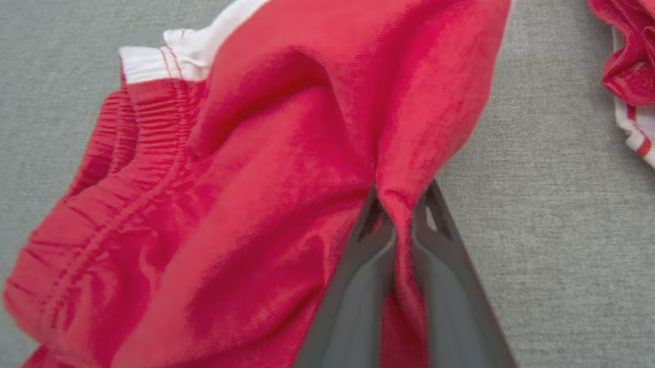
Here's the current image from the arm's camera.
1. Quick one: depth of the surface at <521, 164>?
0.139 m
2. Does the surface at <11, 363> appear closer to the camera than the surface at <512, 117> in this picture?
nope
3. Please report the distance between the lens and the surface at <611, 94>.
0.138 m
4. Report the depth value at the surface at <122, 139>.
0.150 m
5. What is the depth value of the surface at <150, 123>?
0.144 m
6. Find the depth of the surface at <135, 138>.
0.149 m
